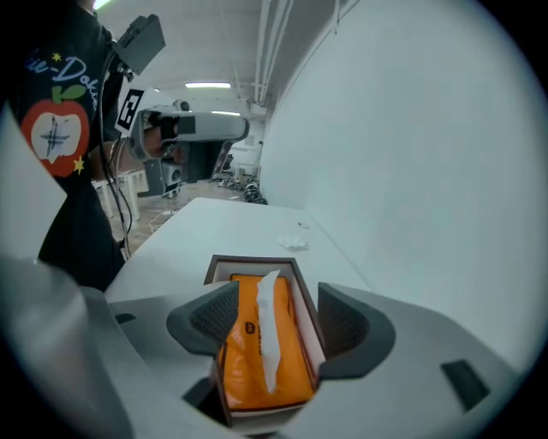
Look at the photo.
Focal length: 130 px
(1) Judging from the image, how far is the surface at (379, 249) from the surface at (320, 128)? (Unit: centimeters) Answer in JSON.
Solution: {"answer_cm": 67.0}
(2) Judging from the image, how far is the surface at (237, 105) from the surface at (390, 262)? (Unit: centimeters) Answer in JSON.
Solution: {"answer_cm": 707.6}
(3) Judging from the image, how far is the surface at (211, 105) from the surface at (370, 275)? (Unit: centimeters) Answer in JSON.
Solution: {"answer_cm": 754.7}
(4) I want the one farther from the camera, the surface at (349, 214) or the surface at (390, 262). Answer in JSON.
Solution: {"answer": "surface at (349, 214)"}
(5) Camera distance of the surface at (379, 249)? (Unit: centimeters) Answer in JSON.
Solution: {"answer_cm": 26.5}
